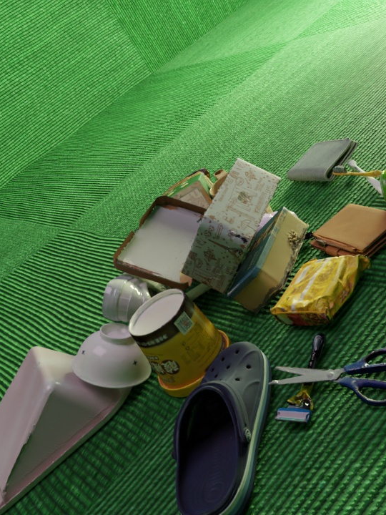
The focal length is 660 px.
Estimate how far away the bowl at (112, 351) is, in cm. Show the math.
Opposite edges: (72, 365), (150, 365)
Real size across the line of sight ≈ 11.7 cm
Apparent size = 150 - 72 = 78 px
Distance from the camera = focal length × real size / apparent size = 660 × 11.7 / 78 = 99.0 cm
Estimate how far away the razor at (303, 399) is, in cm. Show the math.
Opposite edges: (316, 334), (296, 422)
Real size across the line of sight ≈ 11.0 cm
Apparent size = √((316 - 296)² + (422 - 334)²) = 90 px
Distance from the camera = focal length × real size / apparent size = 660 × 11.0 / 90 = 80.7 cm
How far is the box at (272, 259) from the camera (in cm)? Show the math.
Opposite edges: (295, 214), (242, 307)
Real size across the line of sight ≈ 16.4 cm
Apparent size = √((295 - 242)² + (307 - 214)²) = 107 px
Distance from the camera = focal length × real size / apparent size = 660 × 16.4 / 107 = 101.2 cm
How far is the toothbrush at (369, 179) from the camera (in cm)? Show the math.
Opposite edges: (348, 160), (382, 190)
Real size across the line of sight ≈ 7.8 cm
Apparent size = √((382 - 348)² + (190 - 160)²) = 45 px
Distance from the camera = focal length × real size / apparent size = 660 × 7.8 / 45 = 114.4 cm
